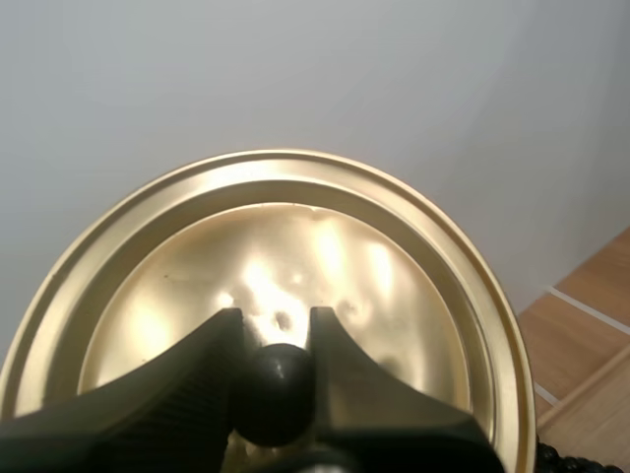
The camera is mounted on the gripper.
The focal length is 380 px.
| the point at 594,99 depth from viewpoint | 0.54 m |
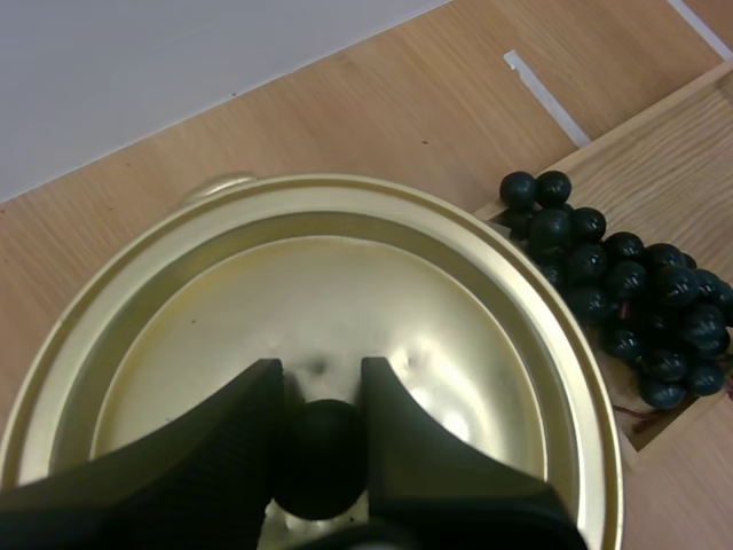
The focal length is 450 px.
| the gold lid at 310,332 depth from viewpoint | 0.14 m |
